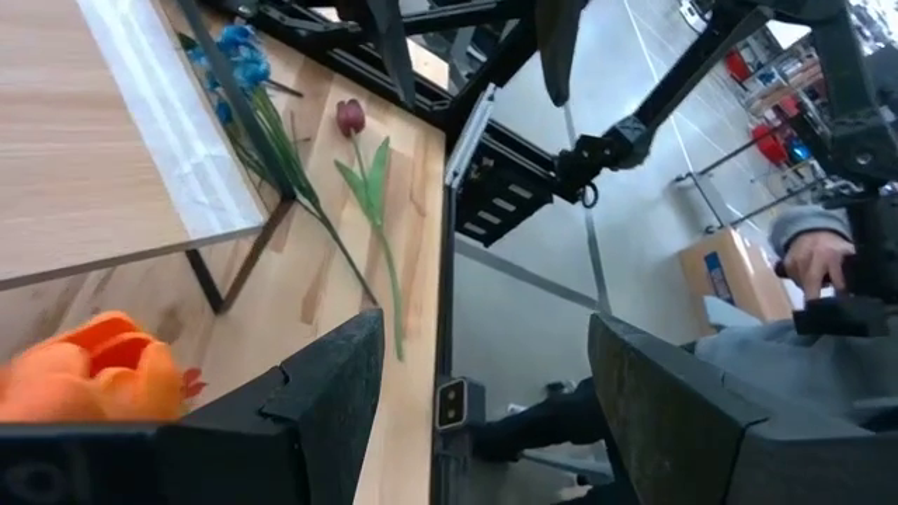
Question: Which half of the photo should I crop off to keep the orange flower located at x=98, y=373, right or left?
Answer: Right

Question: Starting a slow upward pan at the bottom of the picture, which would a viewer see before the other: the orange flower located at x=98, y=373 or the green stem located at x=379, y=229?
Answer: The orange flower

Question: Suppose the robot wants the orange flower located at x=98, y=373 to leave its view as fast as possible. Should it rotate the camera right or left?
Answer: Right

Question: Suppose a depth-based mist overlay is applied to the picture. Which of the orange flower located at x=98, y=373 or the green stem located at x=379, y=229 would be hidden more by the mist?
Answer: The green stem

